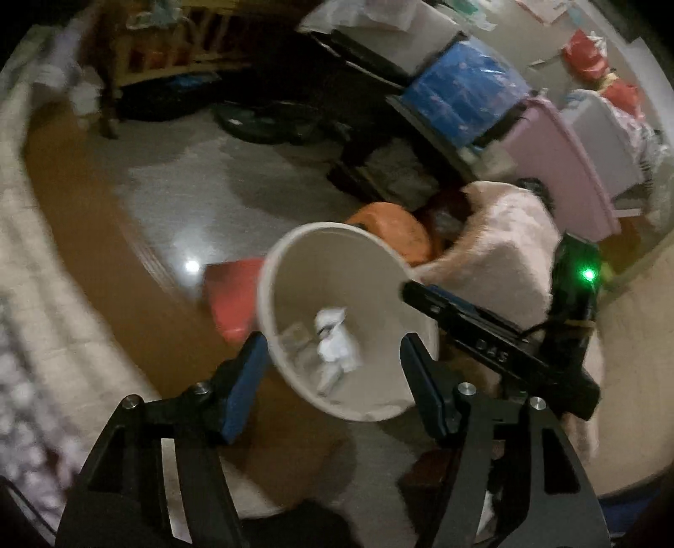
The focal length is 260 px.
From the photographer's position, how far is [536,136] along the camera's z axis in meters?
0.607

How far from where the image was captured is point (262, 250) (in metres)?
0.728

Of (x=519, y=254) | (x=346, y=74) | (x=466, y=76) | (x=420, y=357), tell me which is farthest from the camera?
(x=346, y=74)

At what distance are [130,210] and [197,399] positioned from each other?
74.0cm

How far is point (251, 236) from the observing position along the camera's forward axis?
0.729 meters

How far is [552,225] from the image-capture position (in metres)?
0.597

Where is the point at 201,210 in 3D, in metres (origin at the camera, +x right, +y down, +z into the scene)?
(-0.385, -0.191, 0.675)

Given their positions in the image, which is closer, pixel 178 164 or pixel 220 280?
pixel 220 280

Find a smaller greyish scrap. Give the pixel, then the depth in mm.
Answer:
(295, 337), 475 mm

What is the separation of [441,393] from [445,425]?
13 mm

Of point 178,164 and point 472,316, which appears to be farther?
point 178,164

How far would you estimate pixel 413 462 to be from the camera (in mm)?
649

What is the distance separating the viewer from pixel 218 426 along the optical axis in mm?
61

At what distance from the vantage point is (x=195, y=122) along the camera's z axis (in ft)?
2.623

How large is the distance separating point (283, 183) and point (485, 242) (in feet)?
2.370

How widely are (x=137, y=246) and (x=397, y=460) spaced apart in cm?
83.4

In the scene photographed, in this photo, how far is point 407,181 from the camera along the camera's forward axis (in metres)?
0.873

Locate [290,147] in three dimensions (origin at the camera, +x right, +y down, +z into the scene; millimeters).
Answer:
(-186, -545, 1005)
